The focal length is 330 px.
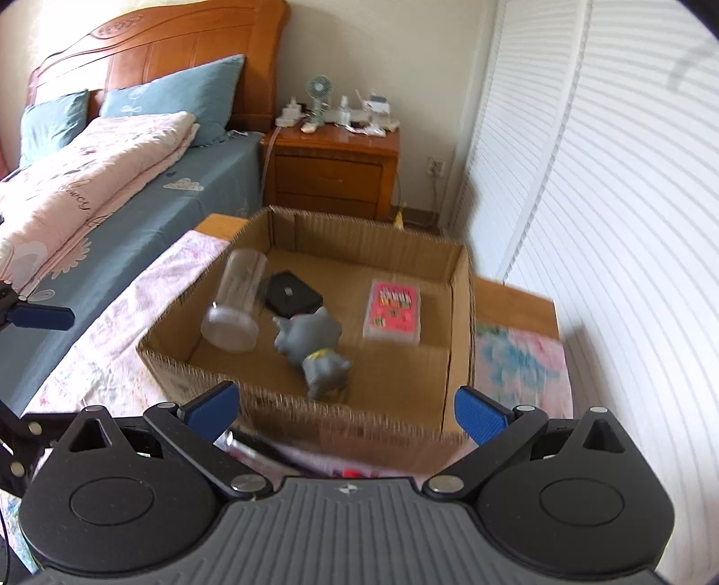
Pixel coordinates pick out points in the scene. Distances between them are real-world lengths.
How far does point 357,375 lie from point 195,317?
0.525ft

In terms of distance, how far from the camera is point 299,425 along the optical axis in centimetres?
22.4

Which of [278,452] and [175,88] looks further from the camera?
[175,88]

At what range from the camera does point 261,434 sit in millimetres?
256

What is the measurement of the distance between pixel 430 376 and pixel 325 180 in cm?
97.5

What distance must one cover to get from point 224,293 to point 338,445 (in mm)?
164

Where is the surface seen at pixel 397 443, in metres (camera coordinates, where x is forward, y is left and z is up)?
(0.209, -0.033, -0.089)

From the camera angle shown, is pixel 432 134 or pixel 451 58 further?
pixel 432 134

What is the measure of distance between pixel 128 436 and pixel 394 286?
0.326m

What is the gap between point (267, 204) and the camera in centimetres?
120.4

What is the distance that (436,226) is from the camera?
159.1 centimetres

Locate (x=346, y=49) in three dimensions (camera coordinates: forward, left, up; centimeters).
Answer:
(106.1, 0.5, 105.6)

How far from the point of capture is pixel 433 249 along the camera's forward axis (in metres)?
0.379

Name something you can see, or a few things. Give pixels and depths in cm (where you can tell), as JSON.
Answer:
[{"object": "shallow cardboard box", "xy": [459, 315]}, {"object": "pink flat card pack", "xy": [393, 311], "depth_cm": 34.0}, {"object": "clear plastic cylinder jar", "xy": [234, 302]}]

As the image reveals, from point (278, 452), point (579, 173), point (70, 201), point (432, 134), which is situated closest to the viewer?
point (278, 452)

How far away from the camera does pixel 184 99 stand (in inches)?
36.28

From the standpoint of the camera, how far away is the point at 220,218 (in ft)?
1.672

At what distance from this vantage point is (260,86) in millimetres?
1042
